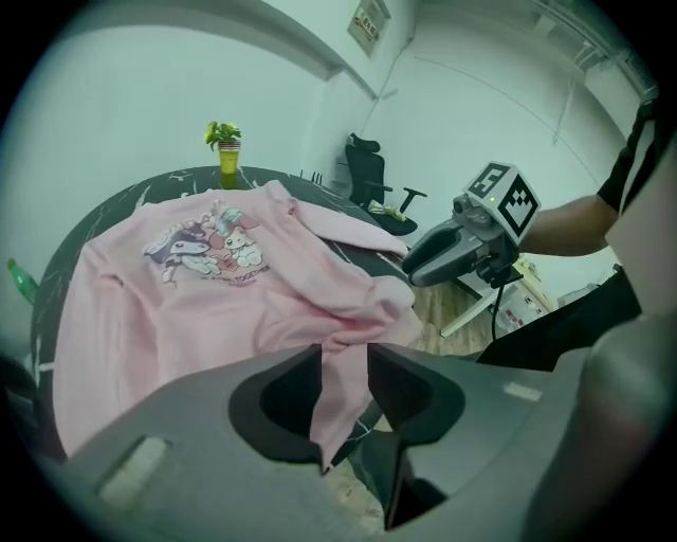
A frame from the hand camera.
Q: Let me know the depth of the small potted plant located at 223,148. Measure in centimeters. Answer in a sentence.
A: From the lens, the small potted plant located at 223,148 is about 34.5cm away.
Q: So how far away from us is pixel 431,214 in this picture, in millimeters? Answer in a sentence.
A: Along the camera's viewing axis, pixel 431,214 is 1573mm out.
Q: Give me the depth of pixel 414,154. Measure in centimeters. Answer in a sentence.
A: Relative to the camera, pixel 414,154 sits at a depth of 132.9cm.
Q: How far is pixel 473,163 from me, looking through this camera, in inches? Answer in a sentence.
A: The depth of pixel 473,163 is 44.1in.
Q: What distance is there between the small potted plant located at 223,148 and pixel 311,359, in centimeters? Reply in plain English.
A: Straight-line distance, the small potted plant located at 223,148 to pixel 311,359: 58.5cm.
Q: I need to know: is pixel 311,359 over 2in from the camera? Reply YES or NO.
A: YES
